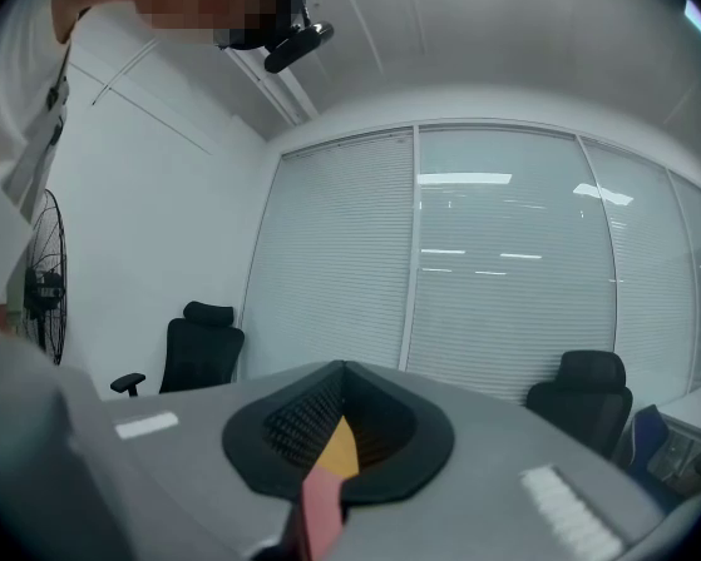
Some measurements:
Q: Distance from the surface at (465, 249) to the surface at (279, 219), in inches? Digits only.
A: 45.8
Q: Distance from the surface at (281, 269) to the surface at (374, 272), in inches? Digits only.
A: 23.5
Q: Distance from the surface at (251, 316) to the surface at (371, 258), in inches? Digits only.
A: 35.4
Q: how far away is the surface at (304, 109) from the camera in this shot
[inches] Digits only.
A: 47.4
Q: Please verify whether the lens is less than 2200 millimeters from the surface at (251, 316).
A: Yes
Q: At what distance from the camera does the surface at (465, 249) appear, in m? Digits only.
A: 0.789
